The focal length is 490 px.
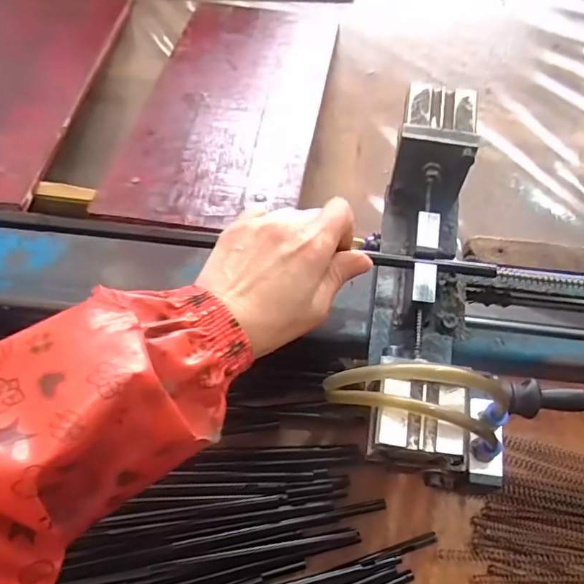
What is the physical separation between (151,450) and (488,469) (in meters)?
0.197

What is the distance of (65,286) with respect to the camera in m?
0.399

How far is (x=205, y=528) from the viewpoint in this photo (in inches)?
14.38

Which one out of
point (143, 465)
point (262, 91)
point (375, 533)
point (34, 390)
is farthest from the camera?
point (262, 91)

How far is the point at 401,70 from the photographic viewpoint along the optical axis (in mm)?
625

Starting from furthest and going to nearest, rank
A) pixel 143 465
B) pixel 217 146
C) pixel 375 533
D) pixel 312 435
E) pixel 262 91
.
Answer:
pixel 262 91, pixel 217 146, pixel 312 435, pixel 375 533, pixel 143 465

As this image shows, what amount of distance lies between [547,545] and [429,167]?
318mm

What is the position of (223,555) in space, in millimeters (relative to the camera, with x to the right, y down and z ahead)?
(-54, 206, 360)

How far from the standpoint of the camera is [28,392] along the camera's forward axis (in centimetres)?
21.6

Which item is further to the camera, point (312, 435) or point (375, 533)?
point (312, 435)

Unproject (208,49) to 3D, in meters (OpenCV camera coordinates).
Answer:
(-0.086, -0.253, 0.608)

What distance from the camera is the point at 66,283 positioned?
40.0cm

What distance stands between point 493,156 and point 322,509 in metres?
0.431

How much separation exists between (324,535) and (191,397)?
18.6 cm

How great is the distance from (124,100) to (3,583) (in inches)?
21.42

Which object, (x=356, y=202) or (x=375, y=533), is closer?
(x=375, y=533)

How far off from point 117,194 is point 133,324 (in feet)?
0.800

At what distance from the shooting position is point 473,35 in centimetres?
63.8

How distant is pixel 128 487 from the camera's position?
9.94 inches

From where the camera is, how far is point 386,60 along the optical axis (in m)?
0.633

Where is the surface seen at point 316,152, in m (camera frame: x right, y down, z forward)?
(0.030, -0.145, 0.579)

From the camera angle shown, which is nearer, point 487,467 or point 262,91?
point 487,467

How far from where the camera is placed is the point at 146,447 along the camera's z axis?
237 mm
